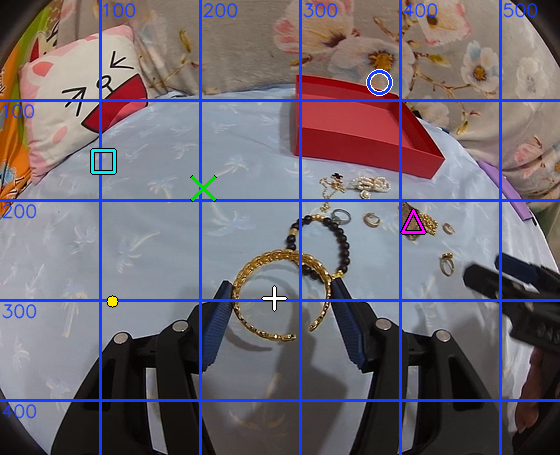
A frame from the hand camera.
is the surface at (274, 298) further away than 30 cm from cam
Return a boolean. False
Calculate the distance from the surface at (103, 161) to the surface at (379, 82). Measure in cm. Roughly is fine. 63
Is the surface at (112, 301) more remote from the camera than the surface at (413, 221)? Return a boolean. False
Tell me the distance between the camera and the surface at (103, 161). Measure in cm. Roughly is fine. 26
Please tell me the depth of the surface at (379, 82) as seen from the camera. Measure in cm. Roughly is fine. 41
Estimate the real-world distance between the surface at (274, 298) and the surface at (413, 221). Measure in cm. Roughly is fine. 17
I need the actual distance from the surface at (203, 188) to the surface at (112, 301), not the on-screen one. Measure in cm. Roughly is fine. 15
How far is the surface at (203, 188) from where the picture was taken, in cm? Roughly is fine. 22
